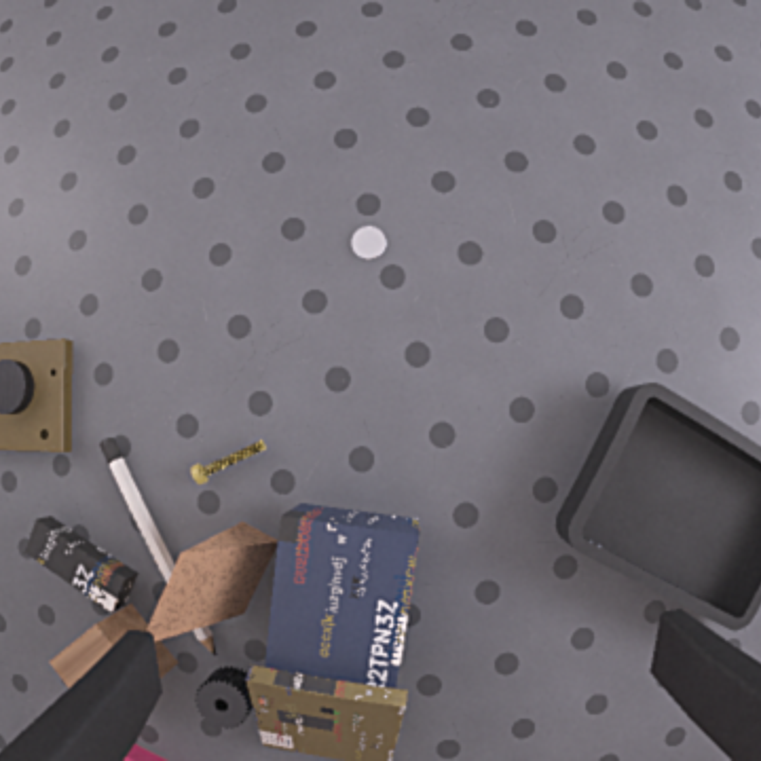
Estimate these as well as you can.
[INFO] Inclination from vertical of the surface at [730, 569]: 88 degrees
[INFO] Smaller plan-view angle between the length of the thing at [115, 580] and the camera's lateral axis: 26 degrees
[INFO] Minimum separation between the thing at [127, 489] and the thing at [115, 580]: 1.7 cm
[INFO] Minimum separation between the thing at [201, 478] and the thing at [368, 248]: 11.5 cm
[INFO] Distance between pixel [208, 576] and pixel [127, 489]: 9.1 cm
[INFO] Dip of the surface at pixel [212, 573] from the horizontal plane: 76 degrees
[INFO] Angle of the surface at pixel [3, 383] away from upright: 90 degrees
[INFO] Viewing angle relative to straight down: 6 degrees
